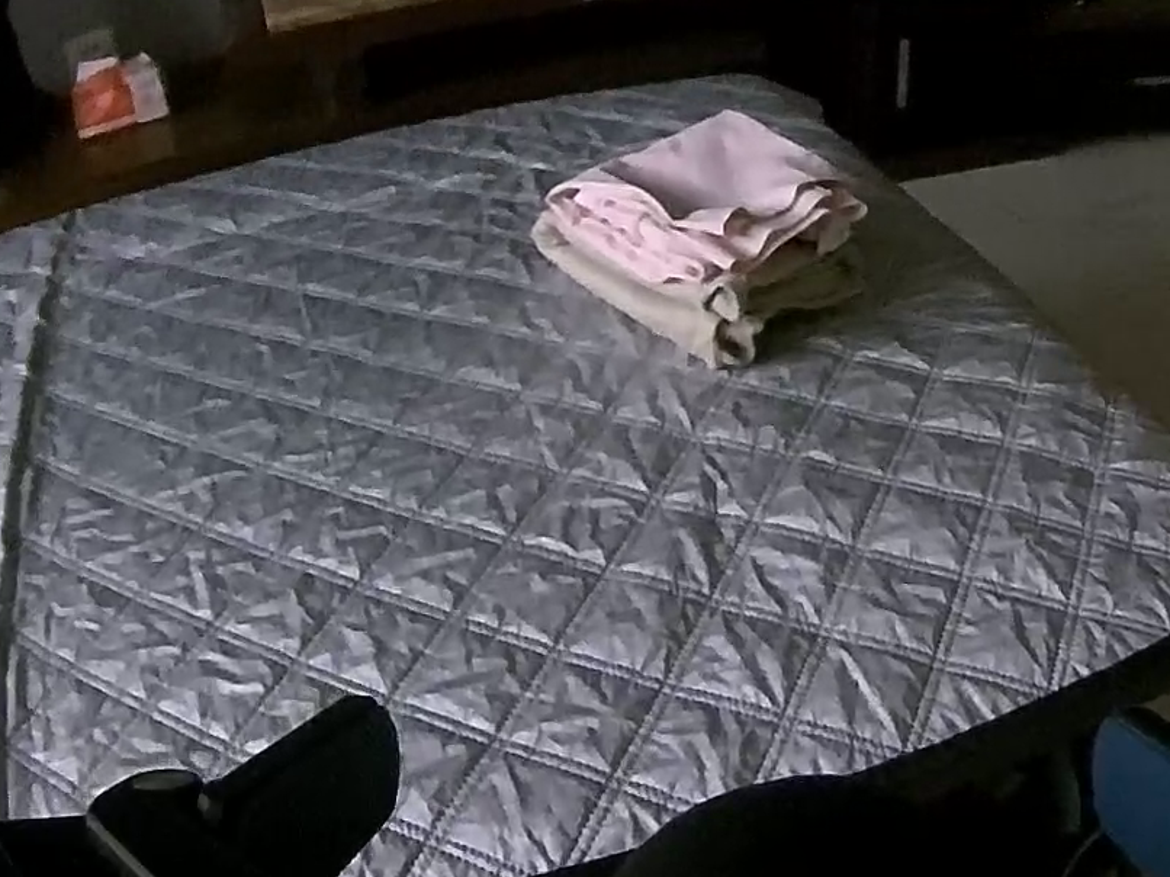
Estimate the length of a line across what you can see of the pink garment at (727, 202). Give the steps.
Physical span: about 14.4 cm
Opposite edges: (603, 257), (824, 161)
Apparent span = sqrt((824 - 603)^2 + (257 - 161)^2) = 241 px
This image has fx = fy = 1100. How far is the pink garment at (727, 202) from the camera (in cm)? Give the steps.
Distance = focal length * physical span / apparent span = 1100 * 14.4 / 241 = 65.7 cm
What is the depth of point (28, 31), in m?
1.30
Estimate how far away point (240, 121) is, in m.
1.24
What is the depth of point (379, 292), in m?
0.67
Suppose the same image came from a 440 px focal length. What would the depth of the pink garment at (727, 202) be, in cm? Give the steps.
Distance = focal length * physical span / apparent span = 440 * 14.4 / 241 = 26.3 cm
